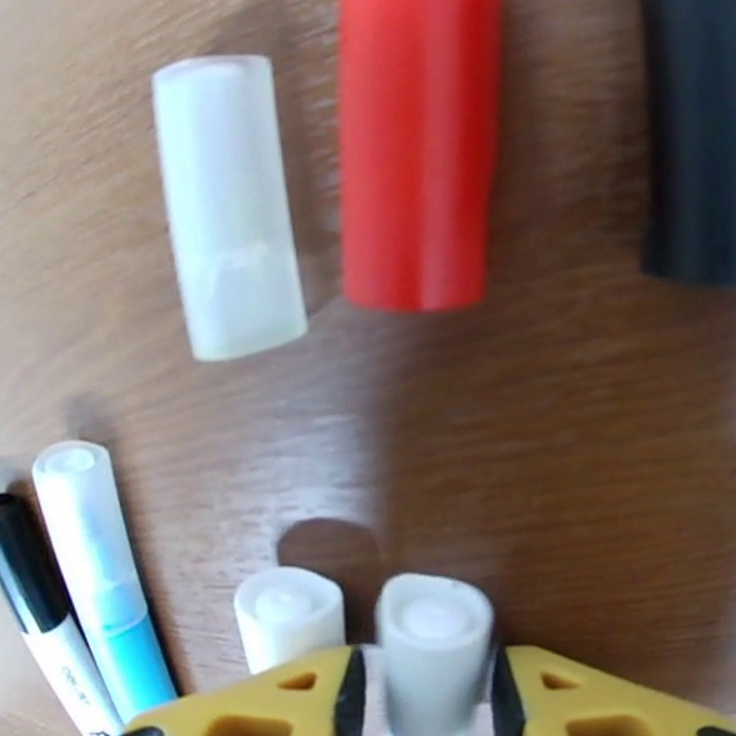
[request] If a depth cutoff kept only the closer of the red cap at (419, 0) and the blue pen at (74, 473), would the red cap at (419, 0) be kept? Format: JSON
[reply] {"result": "yes"}
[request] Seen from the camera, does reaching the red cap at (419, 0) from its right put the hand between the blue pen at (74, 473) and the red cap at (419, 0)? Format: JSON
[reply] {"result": "no"}
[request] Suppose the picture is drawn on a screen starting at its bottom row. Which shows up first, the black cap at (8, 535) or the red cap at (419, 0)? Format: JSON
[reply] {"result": "the black cap"}
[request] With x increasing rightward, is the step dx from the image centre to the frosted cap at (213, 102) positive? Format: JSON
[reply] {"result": "no"}
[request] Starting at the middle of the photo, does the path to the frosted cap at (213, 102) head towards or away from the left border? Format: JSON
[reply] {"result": "towards"}
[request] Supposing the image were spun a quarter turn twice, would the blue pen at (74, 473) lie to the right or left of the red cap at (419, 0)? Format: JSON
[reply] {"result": "right"}
